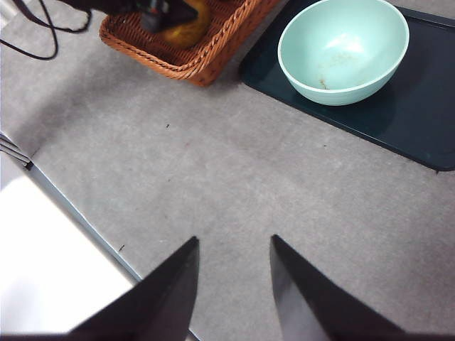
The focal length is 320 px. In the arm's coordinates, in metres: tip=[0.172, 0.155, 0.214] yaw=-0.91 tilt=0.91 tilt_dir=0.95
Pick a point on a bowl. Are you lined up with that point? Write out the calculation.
Bowl: at (342, 47)
Going straight down, the gripper lands at: (306, 300)
Offset right in the image ≈ 0.069 m
Offset up in the image ≈ 0.264 m
Image right, in the arm's axes = (cos(yaw), sin(yaw)) = (cos(-0.91), sin(-0.91)) = (0.614, -0.790)
Image up, in the arm's axes = (-sin(yaw), cos(yaw)) = (0.790, 0.614)
Move = offset right × image right + offset up × image up = 0.069 × (0.614, -0.790) + 0.264 × (0.790, 0.614) = (0.251, 0.108) m
New position = tip + move = (0.172, 0.155) + (0.251, 0.108) = (0.423, 0.263) m
Length of the move = √(0.251² + 0.108²) = 0.273 m
Lined up (within 0.02 m)? 0.273 ≥ 0.02, so no
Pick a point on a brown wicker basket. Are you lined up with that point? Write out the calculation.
Brown wicker basket: at (197, 64)
Going straight down, the gripper lands at: (306, 300)
Offset right in the image ≈ -0.084 m
Offset up in the image ≈ 0.235 m
Image right, in the arm's axes = (cos(yaw), sin(yaw)) = (cos(-0.91), sin(-0.91)) = (0.614, -0.790)
Image up, in the arm's axes = (-sin(yaw), cos(yaw)) = (0.790, 0.614)
Move = offset right × image right + offset up × image up = -0.084 × (0.614, -0.790) + 0.235 × (0.790, 0.614) = (0.134, 0.211) m
New position = tip + move = (0.172, 0.155) + (0.134, 0.211) = (0.306, 0.366) m
Length of the move = √(0.134² + 0.211²) = 0.250 m
Lined up (within 0.02 m)? 0.250 ≥ 0.02, so no
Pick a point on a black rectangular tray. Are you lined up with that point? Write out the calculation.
Black rectangular tray: at (408, 117)
Going straight down, the gripper lands at: (306, 300)
Offset right in the image ≈ 0.115 m
Offset up in the image ≈ 0.165 m
Image right, in the arm's axes = (cos(yaw), sin(yaw)) = (cos(-0.91), sin(-0.91)) = (0.614, -0.790)
Image up, in the arm's axes = (-sin(yaw), cos(yaw)) = (0.790, 0.614)
Move = offset right × image right + offset up × image up = 0.115 × (0.614, -0.790) + 0.165 × (0.790, 0.614) = (0.201, 0.010) m
New position = tip + move = (0.172, 0.155) + (0.201, 0.010) = (0.373, 0.165) m
Length of the move = √(0.201² + 0.010²) = 0.201 m
Lined up (within 0.02 m)? 0.201 ≥ 0.02, so no
